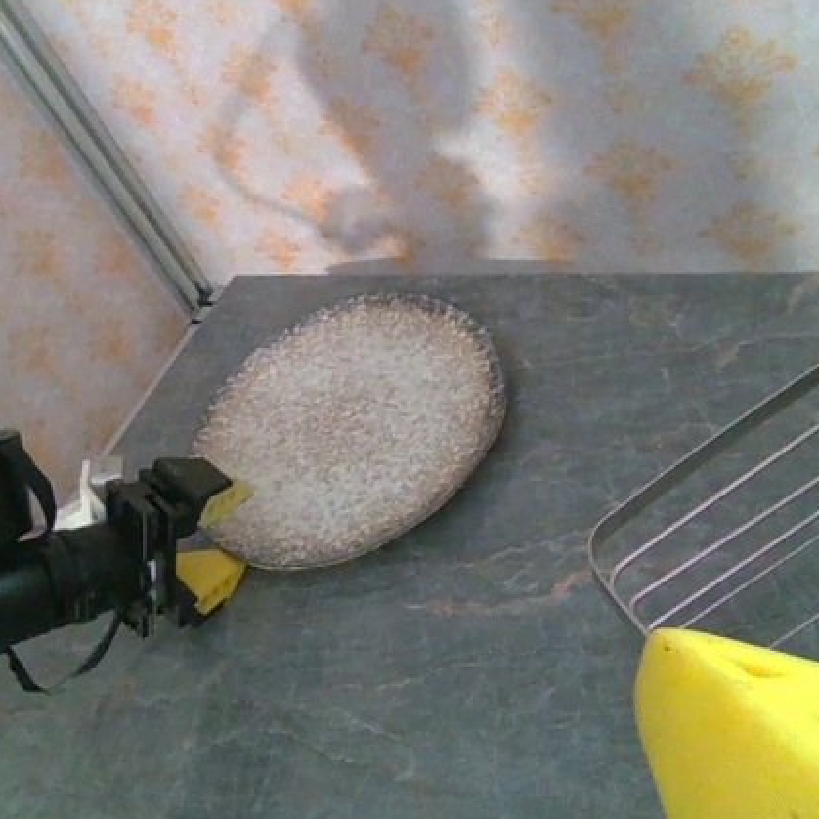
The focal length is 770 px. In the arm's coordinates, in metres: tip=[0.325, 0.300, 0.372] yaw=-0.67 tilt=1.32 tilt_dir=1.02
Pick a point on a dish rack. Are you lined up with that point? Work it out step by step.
Dish rack: pixel (780, 538)
Spot straight below the gripper: below the image
Gap right in the image ≈ 0.130 m
Gap up in the image ≈ 0.210 m
Image right, in the arm's axes = (cos(yaw), sin(yaw)) = (cos(-0.67), sin(-0.67)) = (0.784, -0.621)
Image up, in the arm's axes = (-sin(yaw), cos(yaw)) = (0.621, 0.784)
Move = gap right * image right + gap up * image up = 0.130 * (0.784, -0.621) + 0.210 * (0.621, 0.784) = (0.232, 0.084) m
Goal = tip + move = (0.325, 0.300) + (0.232, 0.084) = (0.557, 0.384) m
Length of the move = sqrt(0.232^2 + 0.084^2) = 0.247 m
Lined up (within 0.02 m)? 0.247 >= 0.02, so no
